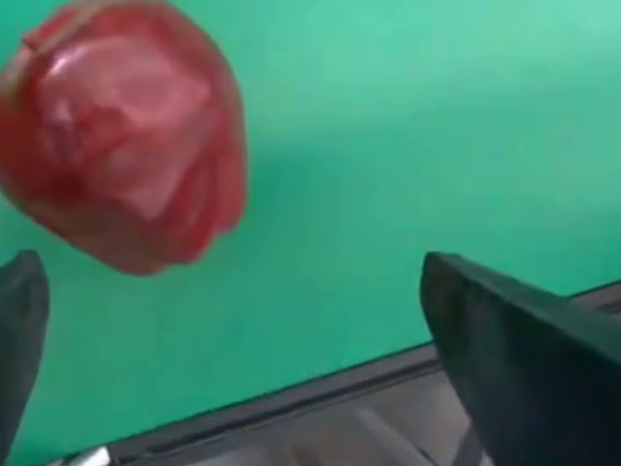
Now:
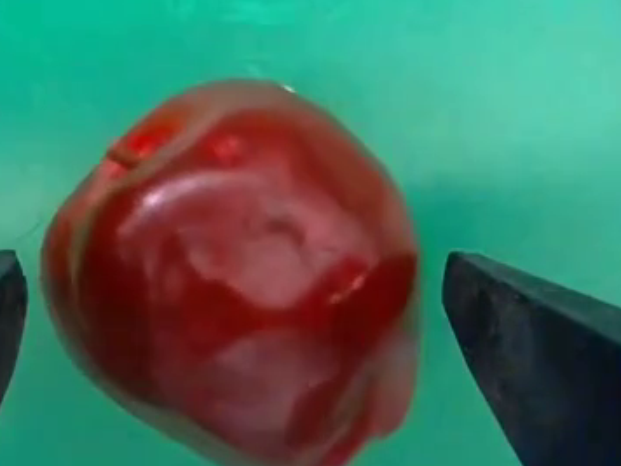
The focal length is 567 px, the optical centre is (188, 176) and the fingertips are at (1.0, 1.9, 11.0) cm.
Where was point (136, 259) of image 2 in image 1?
[53, 100]
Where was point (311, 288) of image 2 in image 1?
[171, 111]
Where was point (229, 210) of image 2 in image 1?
[113, 62]
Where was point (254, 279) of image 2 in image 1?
[134, 106]
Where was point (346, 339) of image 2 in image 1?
[195, 144]
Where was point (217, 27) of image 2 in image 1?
out of view
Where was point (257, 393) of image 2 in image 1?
[143, 185]
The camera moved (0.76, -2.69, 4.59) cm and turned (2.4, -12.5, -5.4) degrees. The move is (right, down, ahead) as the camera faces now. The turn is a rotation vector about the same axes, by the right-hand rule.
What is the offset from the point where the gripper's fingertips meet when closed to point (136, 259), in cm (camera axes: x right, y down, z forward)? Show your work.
In image 1: (53, 100)
Lens distortion: small
Corrected for the turn = (53, 100) rotated by (-2.4, 12.5, 5.4) degrees = (186, 120)
Parallax in y = 120 − 259 = -139 px
Pixels from centre = 120 − 176 = -56 px
Depth = (focal length × move down − pixels from centre × move ahead) ÷ parallax = (567 × (-2.69) − (-56) × 4.59) ÷ (-139) = (-1525.23 − (-257.04)) ÷ (-139) = -1268.19 ÷ (-139) = 9.1 cm
Right of the camera = (x − centre x) × depth ÷ focal length = (136 − 188) × 9.1 ÷ 567 = -0.8 cm
Down from the camera = (y − centre y) × depth ÷ focal length = (259 − 176) × 9.1 ÷ 567 = 1.3 cm
From the fingertips = (right, down, depth) − fingertips = (-0.8, 1.3, 9.1) − (1.0, 1.9, 11.0) = (-1.8, -0.6, -1.9) cm
Between the fingers? maybe
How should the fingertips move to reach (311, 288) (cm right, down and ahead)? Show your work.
In image 1: (171, 111)
Lens distortion: small
Corrected for the turn = (171, 111) rotated by (-2.4, 12.5, 5.4) degrees = (301, 139)
Parallax in y = 139 − 288 = -149 px
Pixels from centre = 139 − 176 = -37 px
Depth = (focal length × move down − pixels from centre × move ahead) ÷ parallax = (567 × (-2.69) − (-37) × 4.59) ÷ (-149) = (-1525.23 − (-169.83)) ÷ (-149) = -1355.4 ÷ (-149) = 9.1 cm
Right of the camera = (x − centre x) × depth ÷ focal length = (311 − 188) × 9.1 ÷ 567 = 2.0 cm
Down from the camera = (y − centre y) × depth ÷ focal length = (288 − 176) × 9.1 ÷ 567 = 1.8 cm
From the fingertips = (right, down, depth) − fingertips = (2.0, 1.8, 9.1) − (1.0, 1.9, 11.0) = (1.0, -0.1, -1.9) cm
Between the fingers? yes
